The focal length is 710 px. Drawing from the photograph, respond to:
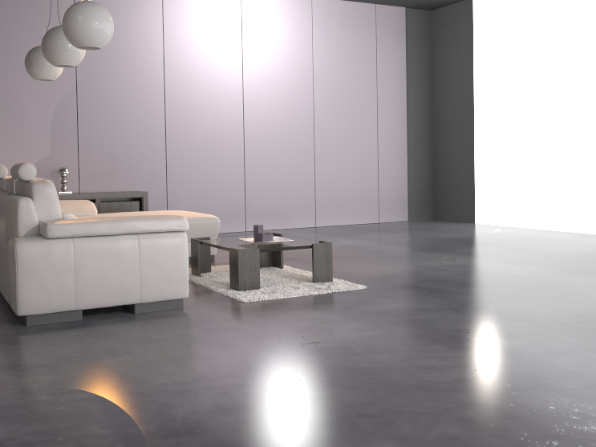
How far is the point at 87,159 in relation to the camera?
26.0 feet

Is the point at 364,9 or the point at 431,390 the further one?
the point at 364,9

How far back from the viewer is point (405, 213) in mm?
10010

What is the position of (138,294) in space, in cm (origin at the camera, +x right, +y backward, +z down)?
(-88, -397, 39)

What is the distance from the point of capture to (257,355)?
10.1ft

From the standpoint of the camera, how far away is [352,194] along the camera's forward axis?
9573mm

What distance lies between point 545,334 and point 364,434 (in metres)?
1.54

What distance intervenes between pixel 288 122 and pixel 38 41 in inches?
123

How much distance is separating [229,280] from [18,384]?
2355mm

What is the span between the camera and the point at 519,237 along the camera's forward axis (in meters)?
7.60

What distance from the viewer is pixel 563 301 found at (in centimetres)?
414

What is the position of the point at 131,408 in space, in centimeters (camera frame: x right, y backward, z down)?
(-56, -244, 63)

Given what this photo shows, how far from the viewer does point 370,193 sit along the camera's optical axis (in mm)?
9707

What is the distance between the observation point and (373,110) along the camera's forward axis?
31.7ft

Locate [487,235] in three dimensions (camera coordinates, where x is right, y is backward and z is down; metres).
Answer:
(2.11, -7.90, 0.13)

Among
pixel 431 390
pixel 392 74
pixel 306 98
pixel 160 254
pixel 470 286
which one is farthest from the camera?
pixel 392 74

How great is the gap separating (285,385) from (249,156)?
6.36 meters

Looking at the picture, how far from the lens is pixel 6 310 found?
416 cm

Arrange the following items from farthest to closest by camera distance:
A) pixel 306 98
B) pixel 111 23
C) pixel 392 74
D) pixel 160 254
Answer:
pixel 392 74, pixel 306 98, pixel 111 23, pixel 160 254

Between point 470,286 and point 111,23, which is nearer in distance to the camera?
point 111,23

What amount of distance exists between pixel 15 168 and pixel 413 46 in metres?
7.02

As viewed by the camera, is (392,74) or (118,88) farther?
(392,74)

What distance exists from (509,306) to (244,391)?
78.4 inches
